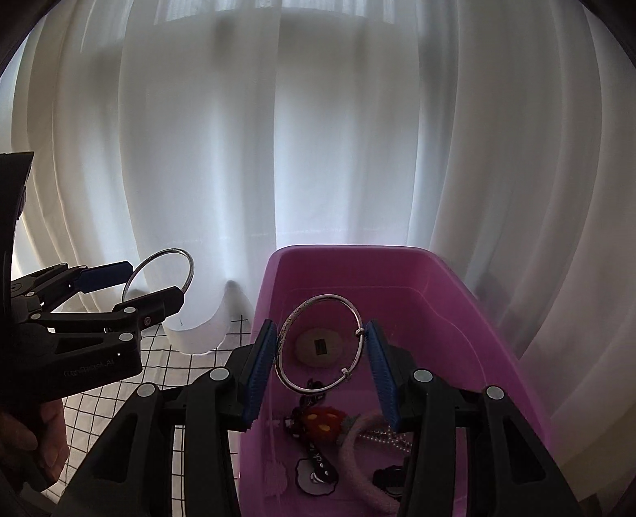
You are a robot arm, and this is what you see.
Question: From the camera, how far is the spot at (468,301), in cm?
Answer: The camera is 26.8 centimetres from the spot at (468,301).

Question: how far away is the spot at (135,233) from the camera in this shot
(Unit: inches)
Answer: Somewhere near 10.6 inches.

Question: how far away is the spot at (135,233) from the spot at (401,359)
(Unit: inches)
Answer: Around 13.2 inches.

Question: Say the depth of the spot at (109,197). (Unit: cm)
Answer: The spot at (109,197) sits about 30.6 centimetres away.

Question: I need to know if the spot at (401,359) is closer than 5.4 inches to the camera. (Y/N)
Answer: Y

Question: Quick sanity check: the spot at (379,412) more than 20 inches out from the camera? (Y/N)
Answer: N

